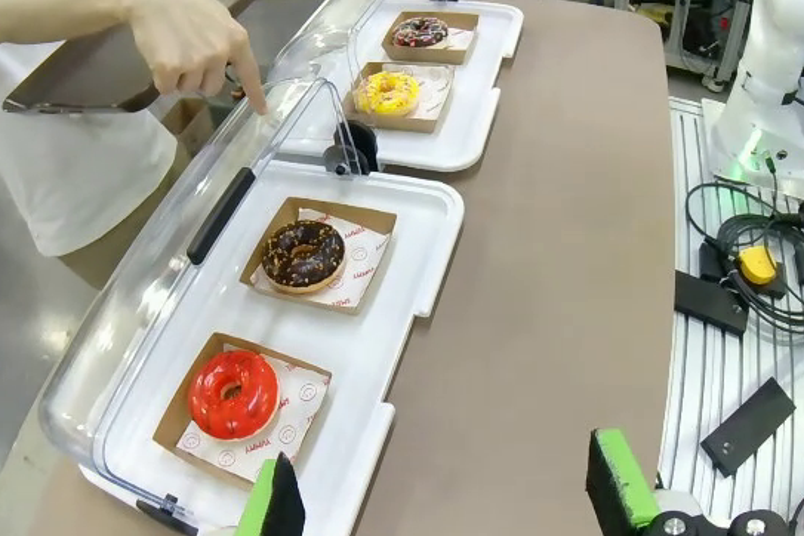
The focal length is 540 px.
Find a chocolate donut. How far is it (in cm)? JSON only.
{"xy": [304, 252], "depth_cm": 58.5}
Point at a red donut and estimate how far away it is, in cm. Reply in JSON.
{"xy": [233, 393], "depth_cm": 50.2}
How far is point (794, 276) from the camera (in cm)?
68.2
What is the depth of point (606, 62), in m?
0.78
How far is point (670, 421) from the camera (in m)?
0.60
